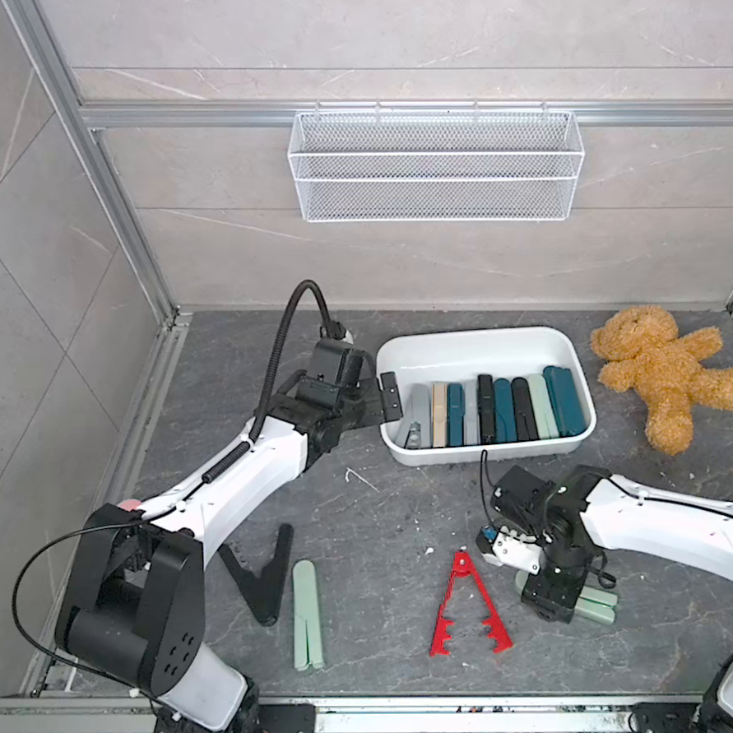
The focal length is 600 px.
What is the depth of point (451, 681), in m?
0.798
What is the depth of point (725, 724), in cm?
65.4
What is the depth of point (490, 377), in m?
1.083
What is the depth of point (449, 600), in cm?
86.1
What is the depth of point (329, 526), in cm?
93.5
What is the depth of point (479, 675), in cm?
80.1
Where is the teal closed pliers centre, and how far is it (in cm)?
(454, 428), 100.8 cm
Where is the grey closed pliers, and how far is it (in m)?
(471, 394), 1.050 m
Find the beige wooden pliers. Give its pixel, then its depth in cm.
(439, 389), 105.9 cm
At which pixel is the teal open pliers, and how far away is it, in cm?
(502, 387), 106.7 cm
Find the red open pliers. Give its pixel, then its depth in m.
(462, 565), 0.873 m
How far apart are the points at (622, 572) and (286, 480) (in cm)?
55.2
